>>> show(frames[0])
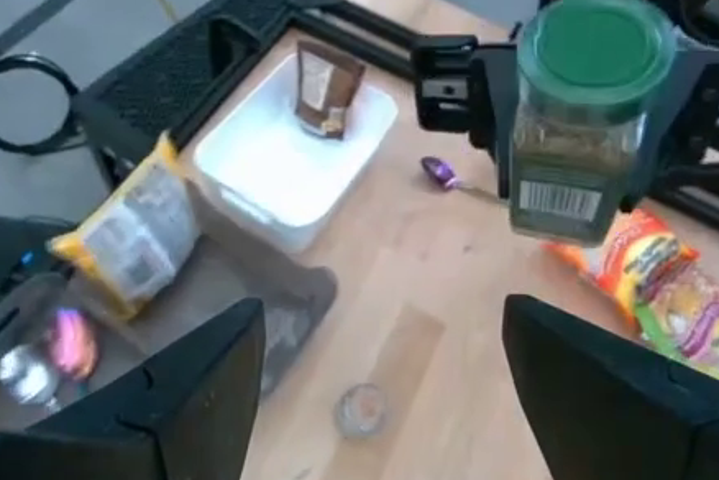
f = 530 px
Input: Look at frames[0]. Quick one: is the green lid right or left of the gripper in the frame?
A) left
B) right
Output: B
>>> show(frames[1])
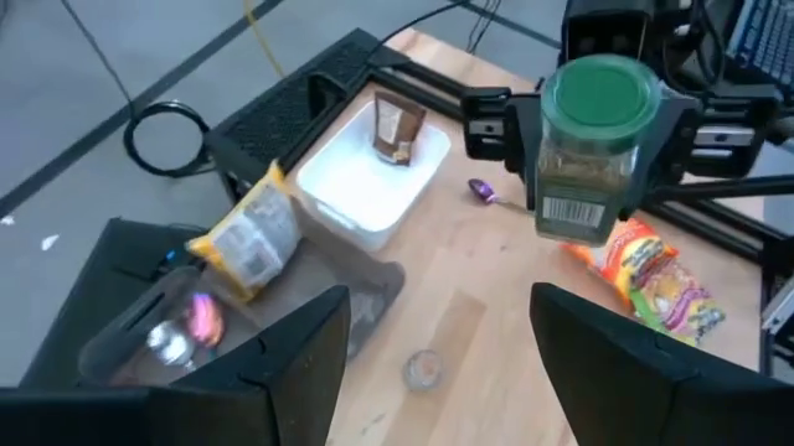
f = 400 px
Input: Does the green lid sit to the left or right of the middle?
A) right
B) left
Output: A
